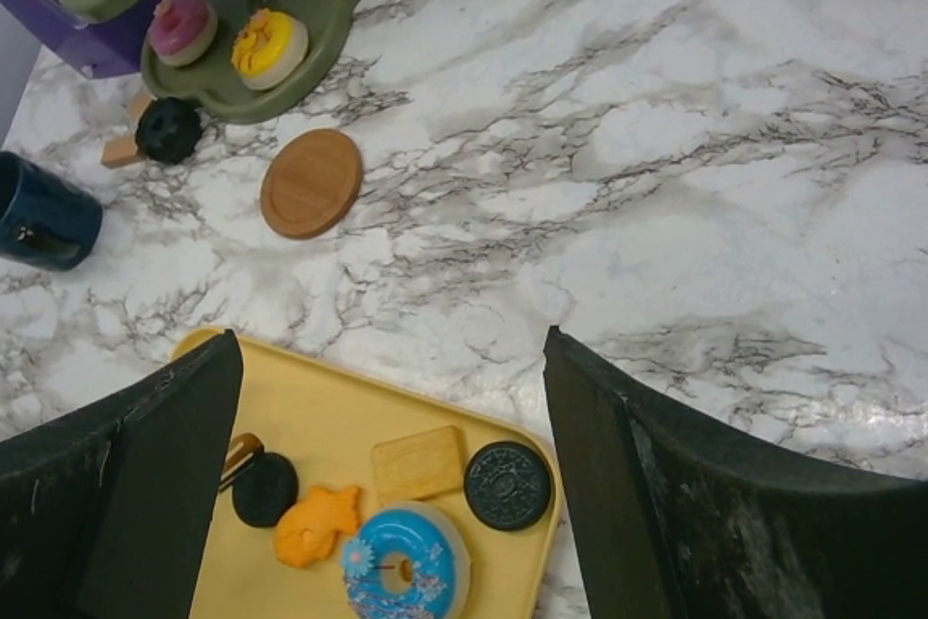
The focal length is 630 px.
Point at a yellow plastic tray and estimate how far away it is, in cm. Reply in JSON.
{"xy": [321, 416], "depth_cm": 40.8}
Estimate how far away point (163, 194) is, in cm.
56.6
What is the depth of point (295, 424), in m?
0.42
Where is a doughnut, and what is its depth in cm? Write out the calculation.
Position in the image: (406, 561)
Endpoints: (343, 571), (469, 571)
Apparent size = 469 - 343 = 126 px
True size: about 6.6 cm
Depth = focal length * true size / apparent size = 630 * 6.6 / 126 = 33.0 cm
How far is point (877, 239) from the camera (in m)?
0.30
